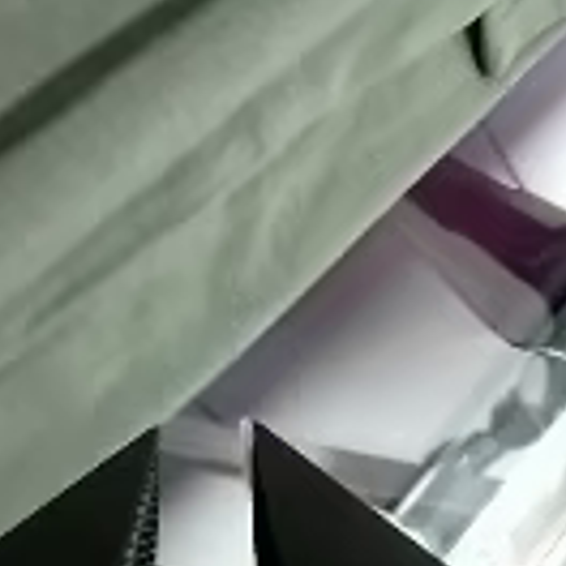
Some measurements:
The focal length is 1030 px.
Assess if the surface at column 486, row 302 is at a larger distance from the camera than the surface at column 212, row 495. Yes.
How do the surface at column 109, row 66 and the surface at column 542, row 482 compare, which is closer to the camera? The surface at column 109, row 66 is closer.
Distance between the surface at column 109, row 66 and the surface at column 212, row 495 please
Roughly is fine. roughly 146 millimetres
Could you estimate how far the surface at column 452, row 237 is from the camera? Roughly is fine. It's 380 millimetres away.
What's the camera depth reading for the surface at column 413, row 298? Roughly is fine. Maybe 373 millimetres.
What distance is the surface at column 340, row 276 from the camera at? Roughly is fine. Roughly 335 millimetres.
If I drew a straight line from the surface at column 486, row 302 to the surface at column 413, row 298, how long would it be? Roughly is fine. Somewhere around 55 millimetres.
